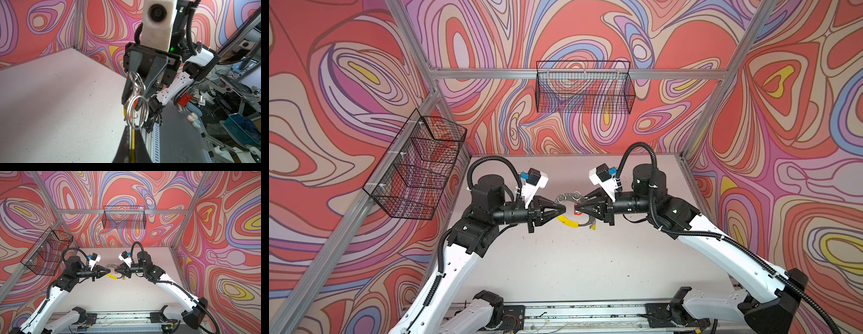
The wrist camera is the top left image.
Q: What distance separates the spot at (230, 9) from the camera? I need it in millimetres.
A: 505 mm
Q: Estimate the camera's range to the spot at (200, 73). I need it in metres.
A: 0.404 m
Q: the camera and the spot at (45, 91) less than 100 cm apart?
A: Yes
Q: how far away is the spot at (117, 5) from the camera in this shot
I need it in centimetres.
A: 62.1 cm
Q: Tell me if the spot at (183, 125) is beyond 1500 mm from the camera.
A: No
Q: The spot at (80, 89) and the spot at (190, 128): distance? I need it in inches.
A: 31.8 in
